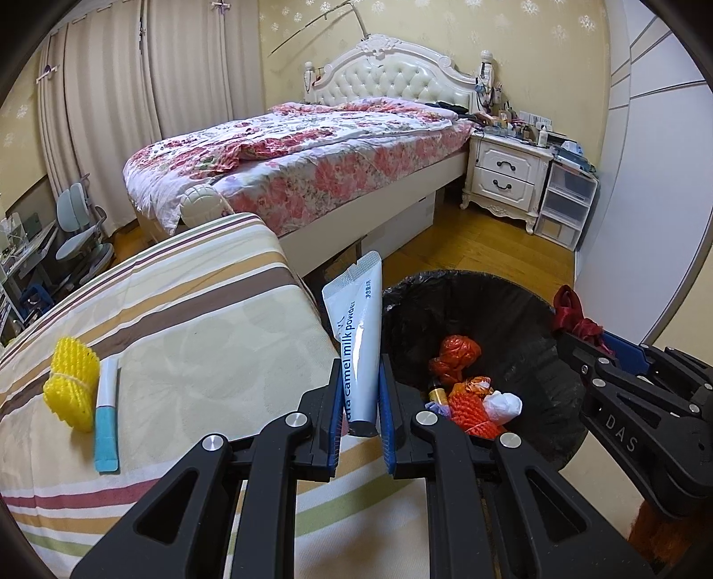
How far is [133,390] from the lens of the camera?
140 mm

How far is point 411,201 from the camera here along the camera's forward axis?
3.933ft

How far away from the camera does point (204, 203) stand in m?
0.44

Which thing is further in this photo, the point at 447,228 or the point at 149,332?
the point at 447,228

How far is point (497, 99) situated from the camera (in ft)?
4.44

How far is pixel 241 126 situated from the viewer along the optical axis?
1.58 m

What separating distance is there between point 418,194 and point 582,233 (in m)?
1.16

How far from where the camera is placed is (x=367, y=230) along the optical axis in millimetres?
1024

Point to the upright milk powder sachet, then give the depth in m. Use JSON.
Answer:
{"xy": [356, 338], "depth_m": 0.116}

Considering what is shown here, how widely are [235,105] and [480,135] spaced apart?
2.49 metres

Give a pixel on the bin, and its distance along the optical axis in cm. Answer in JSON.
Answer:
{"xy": [526, 293], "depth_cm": 30.4}

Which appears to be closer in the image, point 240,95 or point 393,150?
point 393,150

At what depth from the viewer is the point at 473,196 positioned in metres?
1.60

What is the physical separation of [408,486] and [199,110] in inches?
122.86

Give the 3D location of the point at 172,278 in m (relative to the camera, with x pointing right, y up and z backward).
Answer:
(-0.197, 0.023, -0.237)

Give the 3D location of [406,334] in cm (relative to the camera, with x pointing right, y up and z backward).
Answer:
(5.8, -4.4, -34.0)

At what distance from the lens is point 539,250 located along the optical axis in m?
1.36

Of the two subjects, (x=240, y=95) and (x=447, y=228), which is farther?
(x=240, y=95)
